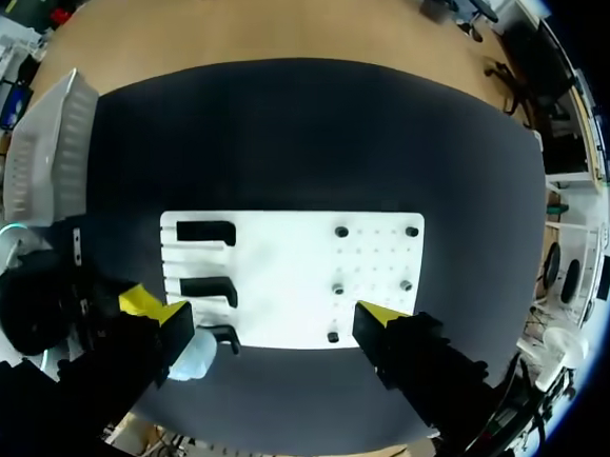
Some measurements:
1. What's the length of the vector from the black stands located at <204, 287> to the white board located at <298, 261> in centimeters? No need to be exact. Answer in a sentence.
Measured in 3D, the distance from the black stands located at <204, 287> to the white board located at <298, 261> is 10 cm.
2. Depth check: which is nearer the camera, the pale blue case located at <194, 356> or the black stands located at <204, 287>? Answer in a sentence.
Of the pale blue case located at <194, 356> and the black stands located at <204, 287>, the one in front from the camera's view is the pale blue case.
3. What's the z-distance of the white board located at <298, 261> from the camera in centimeters? No need to be exact. Answer in a sentence.
The white board located at <298, 261> sits 22 cm from the camera.
4. Let me check the distance from the surface at <381, 301> to the surface at <435, 110>. Answer in centimeters. No need to be exact. Answer in a sentence.
The surface at <381, 301> and the surface at <435, 110> are 25 cm apart.
5. Estimate the distance between the camera and the surface at <377, 54>. Answer in centimeters. No need to be exact. Answer in a sentence.
The image puts the surface at <377, 54> at a depth of 21 cm.
